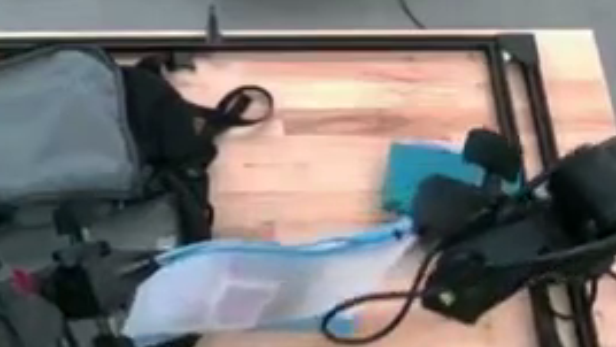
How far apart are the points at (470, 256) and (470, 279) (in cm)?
2.1
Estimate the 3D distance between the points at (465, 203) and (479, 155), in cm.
6.9
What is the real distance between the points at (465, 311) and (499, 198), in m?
0.113
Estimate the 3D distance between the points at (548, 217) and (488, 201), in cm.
9.2
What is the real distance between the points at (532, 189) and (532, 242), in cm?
4.2
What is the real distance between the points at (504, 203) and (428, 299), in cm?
11.5
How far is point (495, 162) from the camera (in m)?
0.711
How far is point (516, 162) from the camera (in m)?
0.720
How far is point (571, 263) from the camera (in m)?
0.566
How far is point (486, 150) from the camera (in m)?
0.710
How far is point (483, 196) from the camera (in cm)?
66.8
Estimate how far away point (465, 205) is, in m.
0.665
